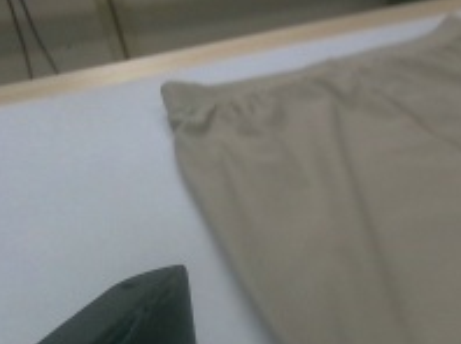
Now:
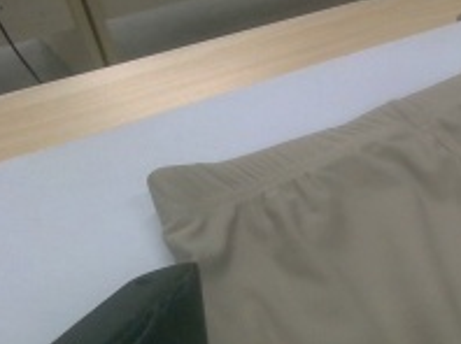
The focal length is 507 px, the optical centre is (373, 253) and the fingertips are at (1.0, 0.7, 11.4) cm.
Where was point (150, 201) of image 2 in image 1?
[161, 102]
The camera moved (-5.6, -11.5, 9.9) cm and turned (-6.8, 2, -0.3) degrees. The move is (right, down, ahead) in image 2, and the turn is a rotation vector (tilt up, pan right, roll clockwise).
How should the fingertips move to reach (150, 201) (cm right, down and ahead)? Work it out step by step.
Match in image 1: (161, 102)
Lens distortion: small
Corrected for the turn = (161, 102) rotated by (6.8, -2, 0.3) degrees = (131, 29)
Parallax in y = 29 − 201 = -172 px
Pixels from centre = 29 − 253 = -224 px
Depth = (focal length × move down − pixels from centre × move ahead) / parallax = (507 × (-11.5) − (-224) × 9.9) / (-172) = (-5830.5 − (-2217.6)) / (-172) = -3612.9 / (-172) = 21.0 cm
Right of the camera = (x − centre x) × depth / focal length = (150 − 373) × 21.0 / 507 = -9.2 cm
Down from the camera = (y − centre y) × depth / focal length = (201 − 253) × 21.0 / 507 = -2.2 cm
From the fingertips = (right, down, depth) − fingertips = (-9.2, -2.2, 21.0) − (1.0, 0.7, 11.4) = (-10.2, -2.9, 9.6) cm
Between the fingers? no
